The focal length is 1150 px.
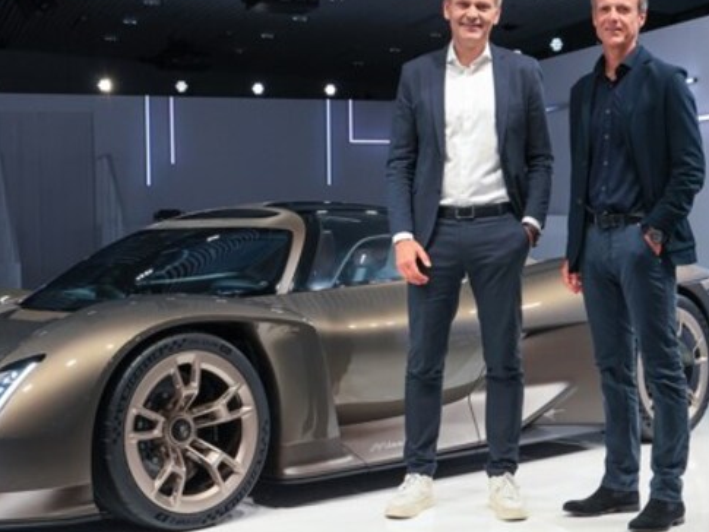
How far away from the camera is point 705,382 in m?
4.44

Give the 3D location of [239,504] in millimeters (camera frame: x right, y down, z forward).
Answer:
(-343, 708, 3402)

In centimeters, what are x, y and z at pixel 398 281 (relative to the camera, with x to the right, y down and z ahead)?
(14, 5, 378)

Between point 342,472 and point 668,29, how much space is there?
7.53 meters

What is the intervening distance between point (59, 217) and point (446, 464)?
10803mm

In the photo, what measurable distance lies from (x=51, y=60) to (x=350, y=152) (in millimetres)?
4050

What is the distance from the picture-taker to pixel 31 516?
2873mm

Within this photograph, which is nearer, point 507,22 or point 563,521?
point 563,521

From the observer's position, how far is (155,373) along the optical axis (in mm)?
3070

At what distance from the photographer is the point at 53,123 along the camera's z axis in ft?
44.2

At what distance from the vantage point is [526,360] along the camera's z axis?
12.9 feet

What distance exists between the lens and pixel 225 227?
153 inches

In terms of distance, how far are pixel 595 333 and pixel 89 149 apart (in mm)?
11220

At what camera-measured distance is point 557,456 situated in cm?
421

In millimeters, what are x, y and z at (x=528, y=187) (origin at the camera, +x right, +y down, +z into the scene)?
(498, -224, 3295)

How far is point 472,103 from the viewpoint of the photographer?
3.25m

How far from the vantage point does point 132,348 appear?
120 inches

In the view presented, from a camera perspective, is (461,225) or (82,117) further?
(82,117)

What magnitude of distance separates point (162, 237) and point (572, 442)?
1.78 metres

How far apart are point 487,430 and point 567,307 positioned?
839 mm

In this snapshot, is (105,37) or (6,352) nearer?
(6,352)
